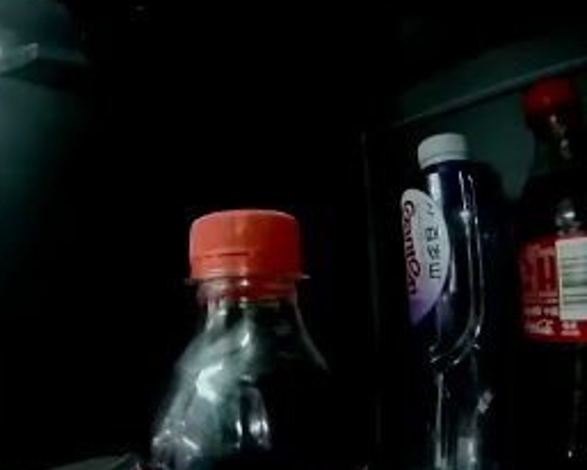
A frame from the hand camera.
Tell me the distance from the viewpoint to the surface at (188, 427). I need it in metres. 0.063 m
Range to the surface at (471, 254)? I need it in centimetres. 16.8 cm
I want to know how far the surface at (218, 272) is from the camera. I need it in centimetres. 7.8 cm
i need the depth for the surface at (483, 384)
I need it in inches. 6.3 in
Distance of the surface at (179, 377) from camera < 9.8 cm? yep
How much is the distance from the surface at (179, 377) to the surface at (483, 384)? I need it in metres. 0.161 m
